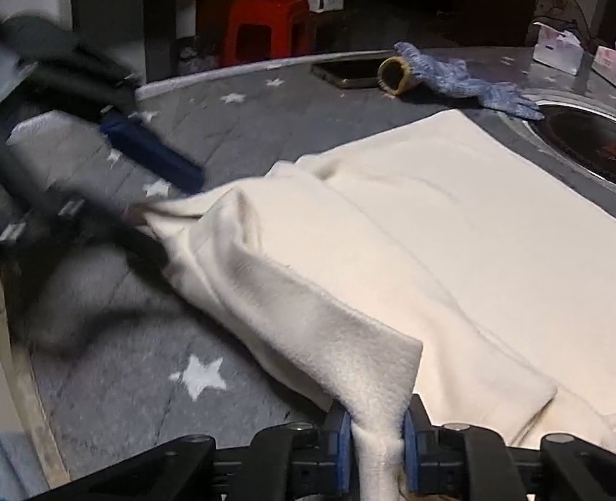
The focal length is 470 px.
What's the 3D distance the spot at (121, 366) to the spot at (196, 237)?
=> 0.069 m
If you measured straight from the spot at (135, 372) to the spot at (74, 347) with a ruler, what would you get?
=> 0.039 m
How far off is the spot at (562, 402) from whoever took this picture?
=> 0.168 m
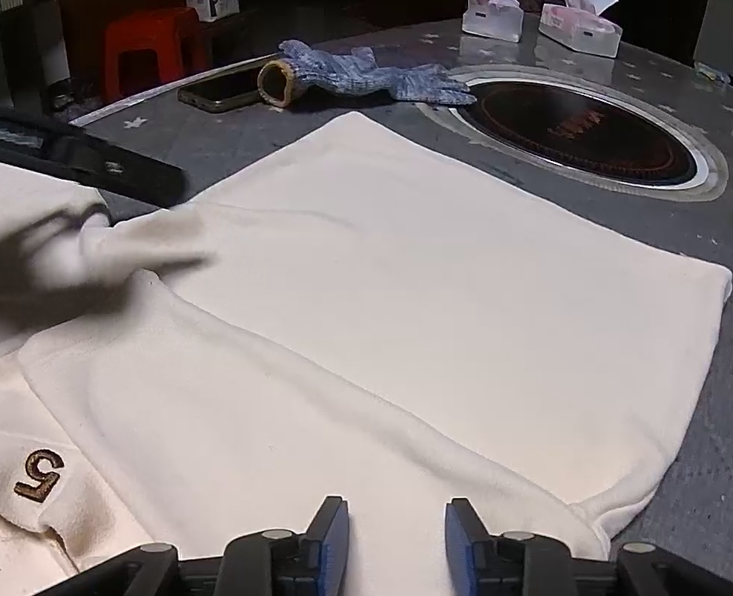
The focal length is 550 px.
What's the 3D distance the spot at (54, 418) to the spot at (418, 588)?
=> 0.147 m
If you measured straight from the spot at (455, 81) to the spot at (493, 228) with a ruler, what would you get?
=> 0.289 m
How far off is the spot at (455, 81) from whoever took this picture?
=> 0.524 m
